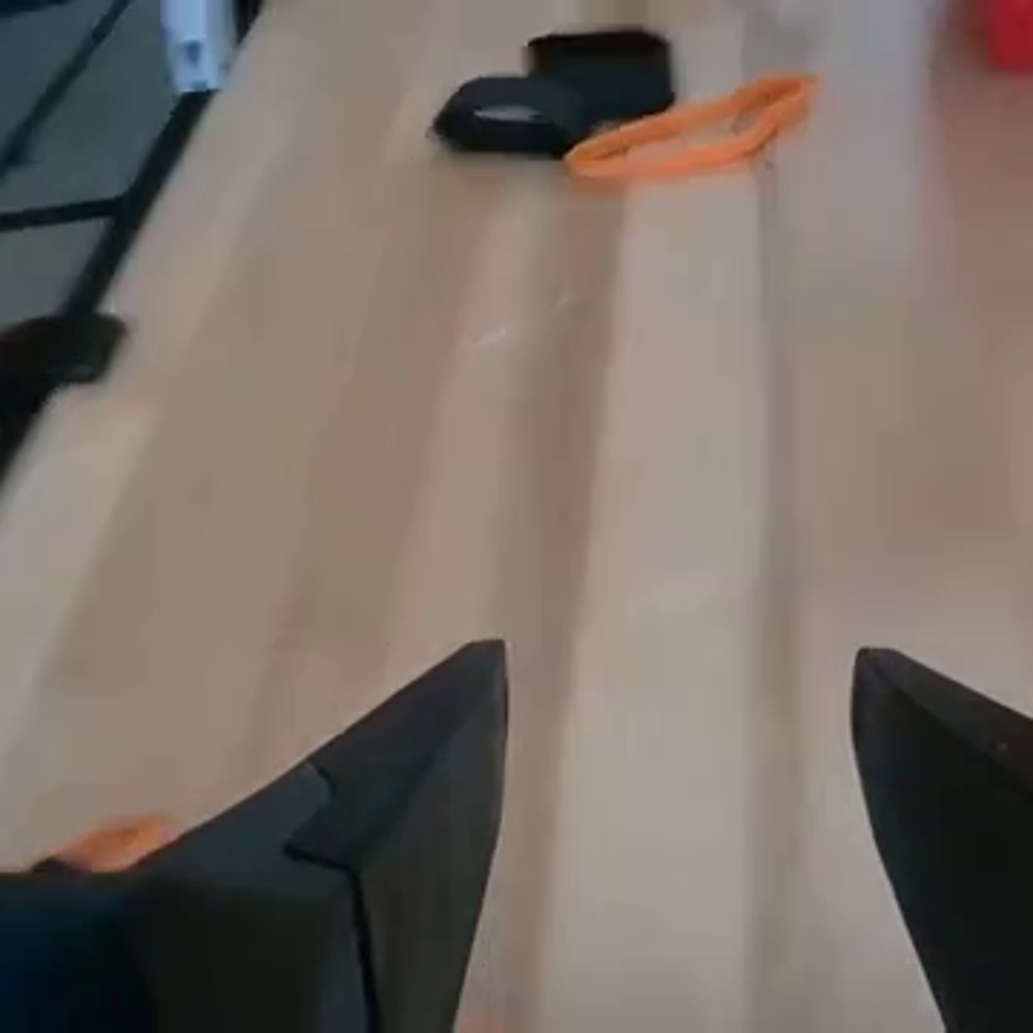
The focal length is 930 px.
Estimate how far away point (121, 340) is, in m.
0.305
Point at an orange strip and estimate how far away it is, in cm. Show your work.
Pixel: (779, 98)
Edges: (580, 177), (809, 100)
Size in the image = √((809 - 580)² + (177 - 100)²) = 242 px
Actual size ≈ 7.6 cm
Distance = focal length × actual size / size in the image = 930 × 7.6 / 242 = 29.2 cm
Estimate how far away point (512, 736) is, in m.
0.196
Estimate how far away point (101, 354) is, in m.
0.297
